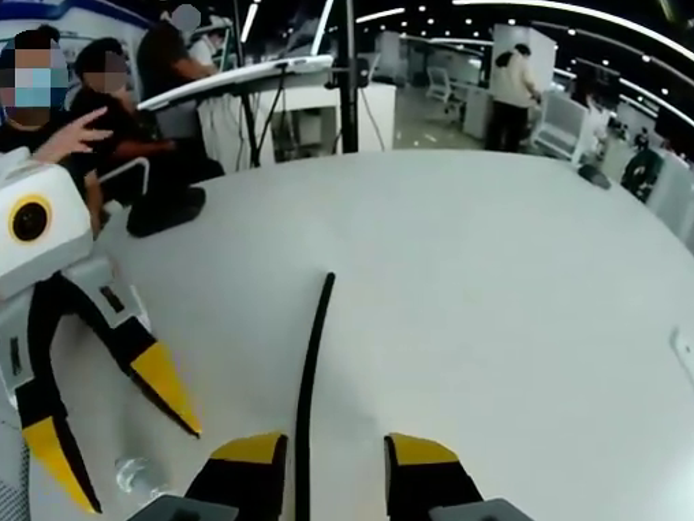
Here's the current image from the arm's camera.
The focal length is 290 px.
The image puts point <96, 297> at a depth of 0.114 meters.
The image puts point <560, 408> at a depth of 0.122 meters.
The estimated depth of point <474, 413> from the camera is 0.127 meters.
